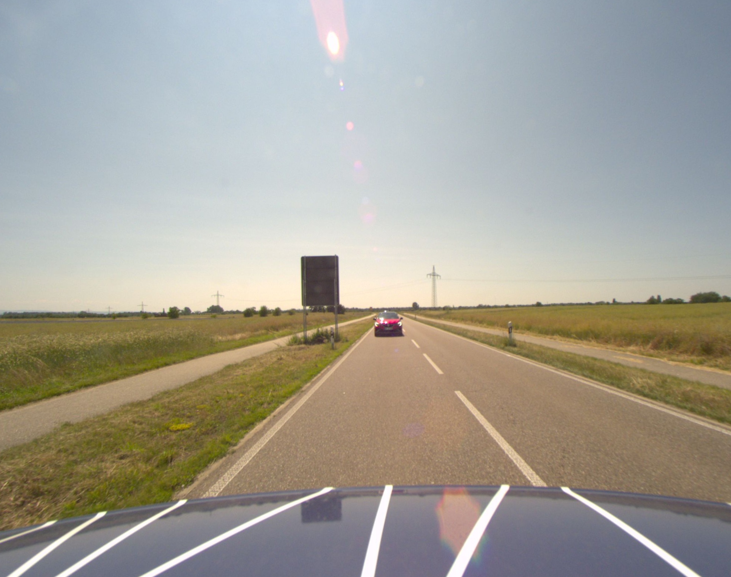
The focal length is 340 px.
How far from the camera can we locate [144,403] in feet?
26.4

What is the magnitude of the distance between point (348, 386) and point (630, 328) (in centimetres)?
1646

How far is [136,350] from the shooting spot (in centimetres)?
1505

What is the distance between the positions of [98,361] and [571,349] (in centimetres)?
1989

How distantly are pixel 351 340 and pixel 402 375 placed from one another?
36.5ft

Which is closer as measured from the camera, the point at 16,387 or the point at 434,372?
the point at 434,372

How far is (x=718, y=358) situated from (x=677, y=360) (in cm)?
119

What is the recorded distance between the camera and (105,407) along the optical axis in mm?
7964

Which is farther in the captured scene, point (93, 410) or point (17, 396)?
point (17, 396)

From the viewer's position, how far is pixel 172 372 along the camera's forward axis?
497 inches

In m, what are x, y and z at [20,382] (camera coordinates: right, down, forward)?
(-9.15, 2.53, 9.69)

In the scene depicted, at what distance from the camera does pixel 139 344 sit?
1544cm

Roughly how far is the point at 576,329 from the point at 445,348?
1119cm

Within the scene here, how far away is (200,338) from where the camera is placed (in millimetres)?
20747

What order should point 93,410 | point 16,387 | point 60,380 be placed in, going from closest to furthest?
point 93,410, point 16,387, point 60,380

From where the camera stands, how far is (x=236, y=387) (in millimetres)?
8476

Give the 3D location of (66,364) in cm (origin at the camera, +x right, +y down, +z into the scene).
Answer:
(-949, 244, 1154)

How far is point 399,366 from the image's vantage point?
1037cm

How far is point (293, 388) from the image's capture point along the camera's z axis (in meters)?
7.77

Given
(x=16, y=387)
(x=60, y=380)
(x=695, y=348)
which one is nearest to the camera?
(x=16, y=387)

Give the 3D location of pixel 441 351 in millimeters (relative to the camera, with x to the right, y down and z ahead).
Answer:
(3190, 2598, 13940)

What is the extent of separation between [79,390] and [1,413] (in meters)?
2.01

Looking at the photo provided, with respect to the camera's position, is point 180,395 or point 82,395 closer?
point 180,395
